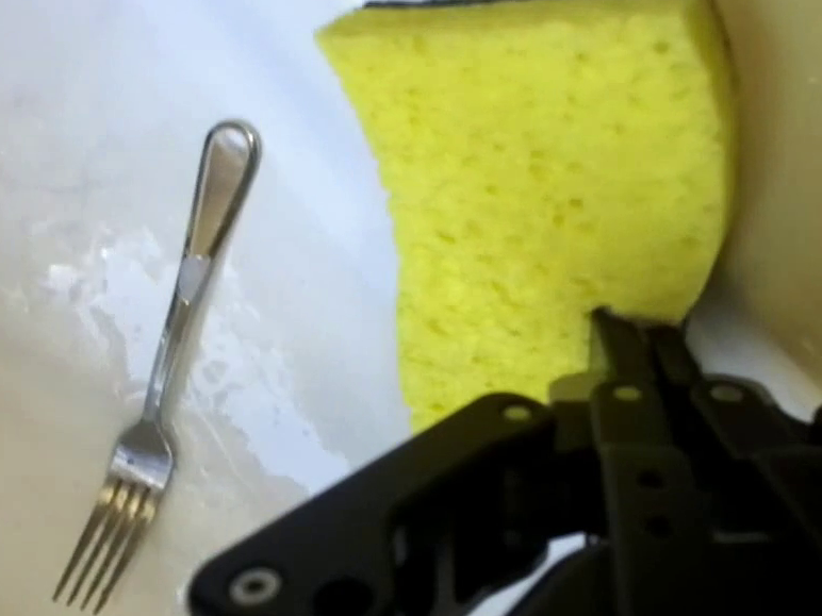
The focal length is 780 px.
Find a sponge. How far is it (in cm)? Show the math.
Location: (540, 100)
Opposite edges: (392, 217), (735, 134)
Span in pixels = sqrt((735 - 392)**2 + (217 - 134)**2) = 353 px
True span ~ 6.9 cm
Distance = focal length * true span / span in pixels = 780 * 6.9 / 353 = 15.2 cm
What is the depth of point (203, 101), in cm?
33.8
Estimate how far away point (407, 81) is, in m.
0.15
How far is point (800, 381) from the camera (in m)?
0.16
